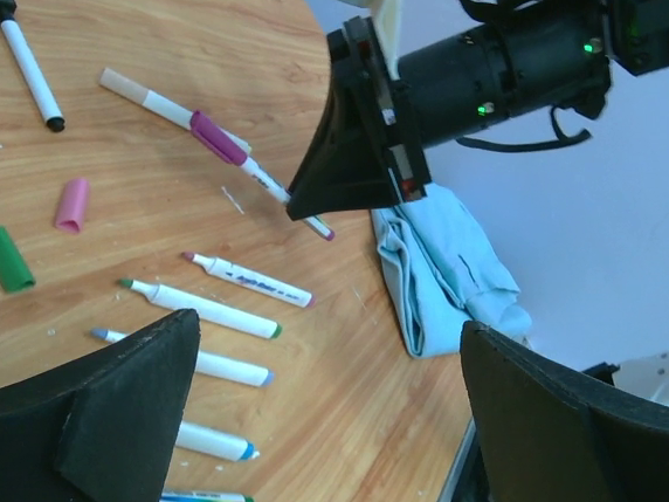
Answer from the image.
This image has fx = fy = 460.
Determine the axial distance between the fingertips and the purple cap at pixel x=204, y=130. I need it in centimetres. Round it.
22 cm.
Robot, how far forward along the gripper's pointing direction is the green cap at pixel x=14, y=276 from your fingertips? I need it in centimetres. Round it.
The green cap at pixel x=14, y=276 is 5 cm ahead.
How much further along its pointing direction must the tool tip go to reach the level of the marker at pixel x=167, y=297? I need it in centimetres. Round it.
Close to 7 cm.
